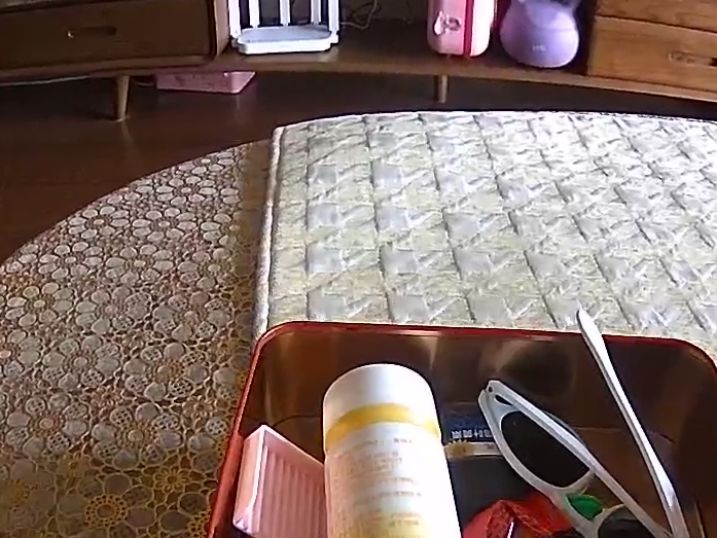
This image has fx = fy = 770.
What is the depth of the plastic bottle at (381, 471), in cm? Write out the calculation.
True size: about 4.4 cm
Edges: (325, 482), (445, 459)
Size in pixels = sqrt((445 - 325)^2 + (482 - 459)^2) = 122 px
Distance = focal length * true size / size in pixels = 770 * 4.4 / 122 = 27.8 cm
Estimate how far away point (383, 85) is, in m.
1.885
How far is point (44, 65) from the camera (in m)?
1.630
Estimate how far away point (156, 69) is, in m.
1.653
